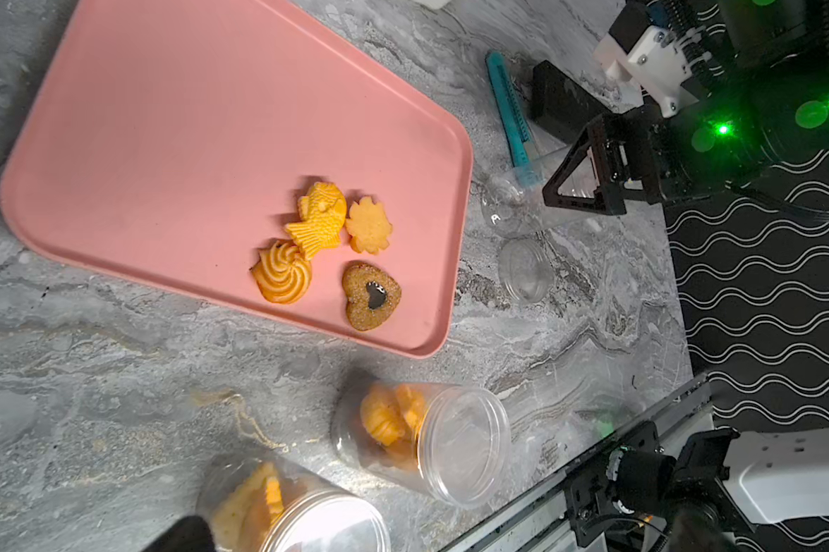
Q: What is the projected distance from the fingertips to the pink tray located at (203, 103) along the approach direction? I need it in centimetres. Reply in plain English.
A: Roughly 27cm.
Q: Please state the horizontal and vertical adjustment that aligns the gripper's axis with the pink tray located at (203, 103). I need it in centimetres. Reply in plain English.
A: Just 16cm left and 4cm up.
